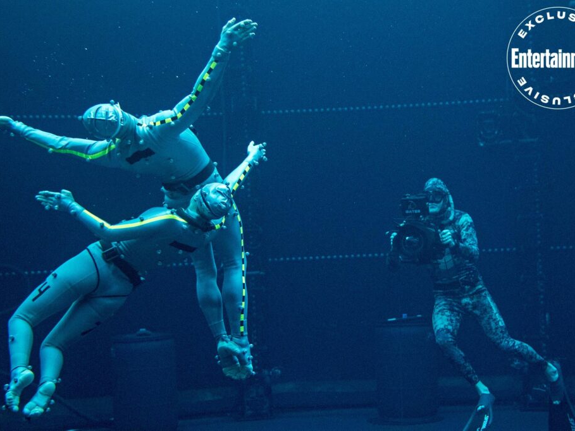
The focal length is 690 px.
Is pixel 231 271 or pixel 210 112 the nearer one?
pixel 231 271

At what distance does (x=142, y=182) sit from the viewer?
19.1 feet

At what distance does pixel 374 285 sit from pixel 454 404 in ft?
3.91

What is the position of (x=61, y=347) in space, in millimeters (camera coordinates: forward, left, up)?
(3452, 1134, -664)

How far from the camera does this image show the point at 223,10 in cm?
577

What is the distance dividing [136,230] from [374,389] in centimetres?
334

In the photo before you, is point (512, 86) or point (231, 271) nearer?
point (231, 271)

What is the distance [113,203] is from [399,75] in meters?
2.67

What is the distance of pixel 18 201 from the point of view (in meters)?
5.71

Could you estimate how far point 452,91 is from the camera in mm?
5882

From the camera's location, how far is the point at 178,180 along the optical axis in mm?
3652

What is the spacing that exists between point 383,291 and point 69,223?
2.72 metres

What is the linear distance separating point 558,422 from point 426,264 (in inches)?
56.0

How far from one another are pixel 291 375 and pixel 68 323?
2.89 meters

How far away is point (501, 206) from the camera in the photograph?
231 inches

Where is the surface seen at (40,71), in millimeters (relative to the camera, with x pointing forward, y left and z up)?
(5715, 2045, 1193)

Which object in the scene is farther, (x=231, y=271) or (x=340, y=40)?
(x=340, y=40)

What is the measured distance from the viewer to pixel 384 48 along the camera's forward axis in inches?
232

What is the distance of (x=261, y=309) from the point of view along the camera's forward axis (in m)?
5.77

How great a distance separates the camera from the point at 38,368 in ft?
19.0

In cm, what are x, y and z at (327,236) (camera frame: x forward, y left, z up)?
(596, -35, -18)
